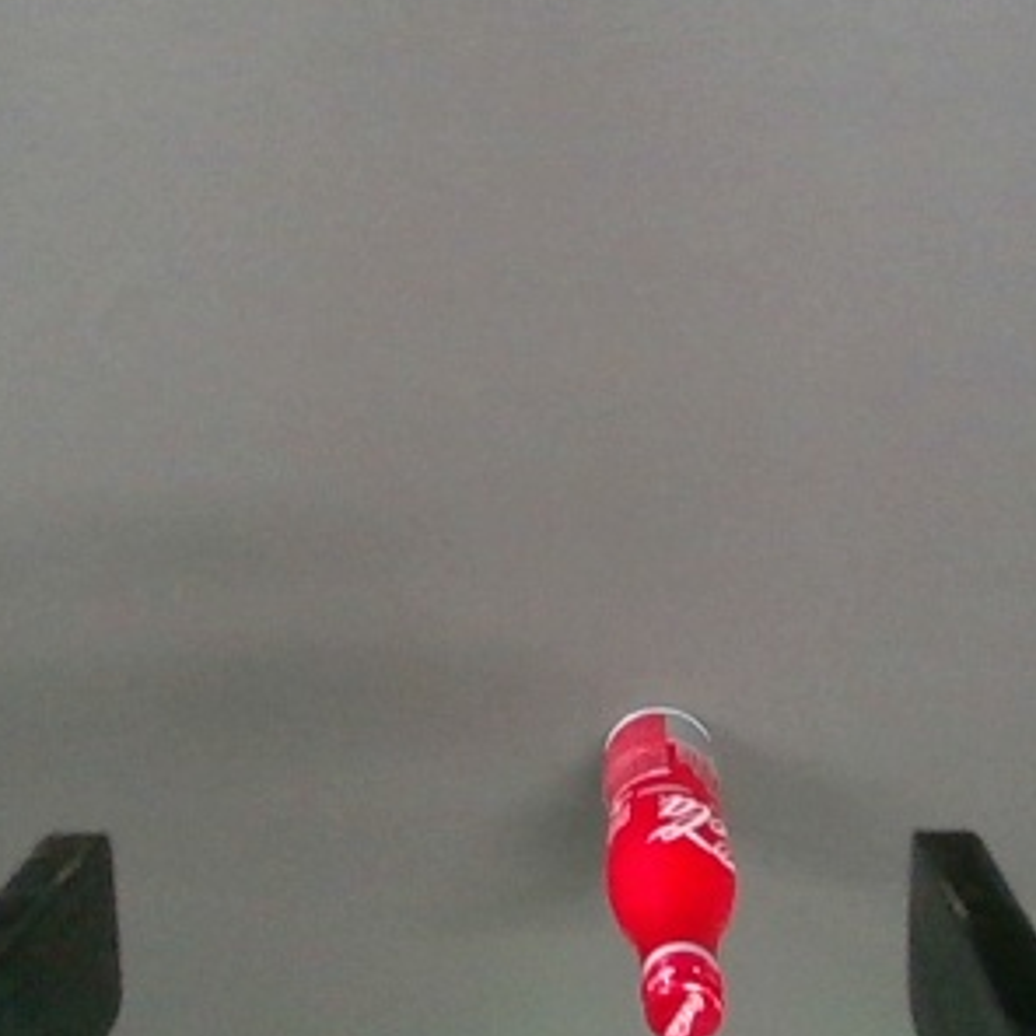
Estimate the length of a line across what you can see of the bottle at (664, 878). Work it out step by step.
True size ≈ 5.0 cm
Opposite edges: (607, 880), (732, 876)
Size in the image = √((732 - 607)² + (880 - 876)²) = 125 px
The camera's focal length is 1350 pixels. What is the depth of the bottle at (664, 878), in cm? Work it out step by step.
Distance from the camera = focal length × true size / size in the image = 1350 × 5.0 / 125 = 54.0 cm
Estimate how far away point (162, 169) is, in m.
0.578
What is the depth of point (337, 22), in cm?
56.5
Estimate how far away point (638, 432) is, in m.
0.607
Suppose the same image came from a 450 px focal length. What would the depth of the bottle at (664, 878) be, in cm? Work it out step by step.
Distance from the camera = focal length × true size / size in the image = 450 × 5.0 / 125 = 18.0 cm
